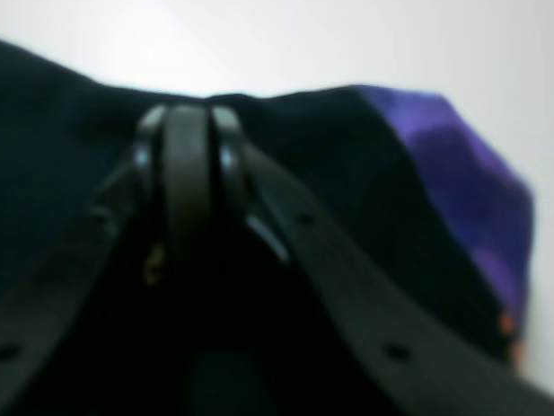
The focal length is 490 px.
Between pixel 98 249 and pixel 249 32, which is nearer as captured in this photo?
pixel 98 249

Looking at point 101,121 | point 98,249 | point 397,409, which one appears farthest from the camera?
point 101,121

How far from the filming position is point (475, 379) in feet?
0.19

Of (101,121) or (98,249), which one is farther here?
(101,121)

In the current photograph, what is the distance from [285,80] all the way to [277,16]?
0.03m

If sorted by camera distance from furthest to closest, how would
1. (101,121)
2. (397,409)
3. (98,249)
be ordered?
(101,121)
(98,249)
(397,409)

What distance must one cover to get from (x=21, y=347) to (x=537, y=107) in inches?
5.97

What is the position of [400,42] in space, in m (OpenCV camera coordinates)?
(0.038, -0.053, 0.161)

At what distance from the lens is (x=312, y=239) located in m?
0.08

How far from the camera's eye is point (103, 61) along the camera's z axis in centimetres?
15.9

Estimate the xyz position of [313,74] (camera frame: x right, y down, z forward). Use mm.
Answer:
(11, -43, 158)

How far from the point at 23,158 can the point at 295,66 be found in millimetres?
88

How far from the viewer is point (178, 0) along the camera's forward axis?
0.542 feet

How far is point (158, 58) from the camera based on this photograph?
0.520ft

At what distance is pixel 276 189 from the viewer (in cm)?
9.2

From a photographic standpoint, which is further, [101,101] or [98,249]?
[101,101]

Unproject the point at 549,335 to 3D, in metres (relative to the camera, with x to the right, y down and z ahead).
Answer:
(0.067, 0.032, 0.136)

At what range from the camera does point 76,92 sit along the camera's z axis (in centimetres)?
13.8

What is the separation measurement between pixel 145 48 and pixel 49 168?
56 mm

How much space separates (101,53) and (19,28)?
3.4 cm

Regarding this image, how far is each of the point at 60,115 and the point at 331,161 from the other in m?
0.08

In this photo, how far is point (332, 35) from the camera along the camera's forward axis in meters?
0.16

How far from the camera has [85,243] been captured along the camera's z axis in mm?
76
